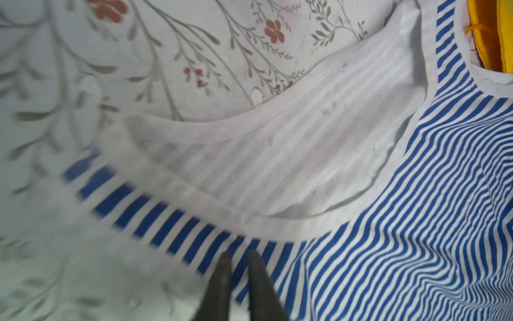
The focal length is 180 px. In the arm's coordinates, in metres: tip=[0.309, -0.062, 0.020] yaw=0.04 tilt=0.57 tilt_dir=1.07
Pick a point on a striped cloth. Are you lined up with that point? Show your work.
Striped cloth: pixel (417, 261)
Going straight down, the gripper lands at: (233, 251)
Gap right in the image: about 0.173 m
Gap up in the image: about -0.035 m
Image right, in the arm's axes = (cos(yaw), sin(yaw)) = (cos(0.04), sin(0.04)) = (0.999, 0.040)
Image up, in the arm's axes = (-sin(yaw), cos(yaw)) = (-0.040, 0.999)
Move = gap right * image right + gap up * image up = 0.173 * (0.999, 0.040) + (-0.035) * (-0.040, 0.999) = (0.174, -0.028) m
Goal = tip + move = (0.309, -0.062) + (0.174, -0.028) = (0.483, -0.090) m
Length of the move = sqrt(0.174^2 + (-0.028)^2) = 0.176 m
Lined up (within 0.02 m)? 0.176 >= 0.02, so no
